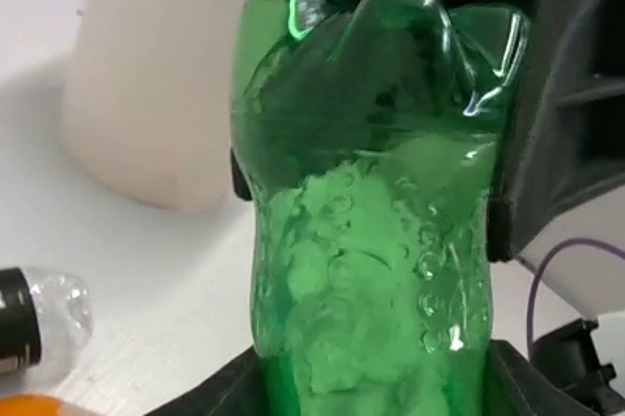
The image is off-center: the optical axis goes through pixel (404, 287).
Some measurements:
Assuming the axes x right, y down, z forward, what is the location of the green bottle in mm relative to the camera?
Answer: (-6, 4, 115)
